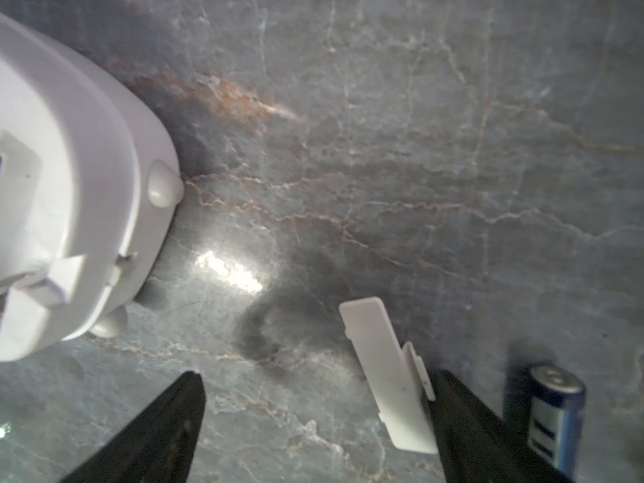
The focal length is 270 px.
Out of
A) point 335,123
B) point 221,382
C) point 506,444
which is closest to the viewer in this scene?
point 506,444

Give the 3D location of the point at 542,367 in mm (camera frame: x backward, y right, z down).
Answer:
(-91, 71, 38)

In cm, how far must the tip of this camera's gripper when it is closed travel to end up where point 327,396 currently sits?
1.7

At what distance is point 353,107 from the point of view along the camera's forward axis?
3.37 inches

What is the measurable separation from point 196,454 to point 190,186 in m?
0.117

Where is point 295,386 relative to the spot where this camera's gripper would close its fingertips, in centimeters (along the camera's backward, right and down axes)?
(-1.5, -0.8, 0.6)

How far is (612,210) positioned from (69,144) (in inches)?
5.87

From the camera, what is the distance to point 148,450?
2.61 inches

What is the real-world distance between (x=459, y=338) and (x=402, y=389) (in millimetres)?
26

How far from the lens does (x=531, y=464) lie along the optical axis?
0.203ft

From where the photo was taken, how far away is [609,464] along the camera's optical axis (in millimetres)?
96

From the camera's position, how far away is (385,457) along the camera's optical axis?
11.0cm

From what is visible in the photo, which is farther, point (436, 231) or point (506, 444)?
point (436, 231)

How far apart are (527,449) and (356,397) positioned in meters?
0.055

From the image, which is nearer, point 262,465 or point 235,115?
point 235,115

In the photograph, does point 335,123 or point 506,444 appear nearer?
point 506,444

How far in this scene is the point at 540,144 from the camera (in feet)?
0.260

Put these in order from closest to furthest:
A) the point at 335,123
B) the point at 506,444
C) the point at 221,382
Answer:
the point at 506,444 → the point at 335,123 → the point at 221,382

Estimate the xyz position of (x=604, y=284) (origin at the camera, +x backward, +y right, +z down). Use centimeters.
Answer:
(-8.4, 8.4, 1.2)

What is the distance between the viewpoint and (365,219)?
0.302 feet

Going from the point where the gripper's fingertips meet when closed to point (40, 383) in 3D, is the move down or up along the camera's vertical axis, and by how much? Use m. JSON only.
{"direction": "down", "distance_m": 0.022}

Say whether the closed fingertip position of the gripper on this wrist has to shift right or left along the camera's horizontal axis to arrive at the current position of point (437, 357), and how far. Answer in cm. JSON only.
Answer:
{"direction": "right", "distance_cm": 4.3}

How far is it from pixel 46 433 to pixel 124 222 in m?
0.154

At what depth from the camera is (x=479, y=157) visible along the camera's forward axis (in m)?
0.083

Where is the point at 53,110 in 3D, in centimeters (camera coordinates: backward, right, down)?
(-6.5, -6.8, -3.1)

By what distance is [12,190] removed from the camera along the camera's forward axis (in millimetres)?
70

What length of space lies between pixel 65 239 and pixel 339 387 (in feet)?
0.327
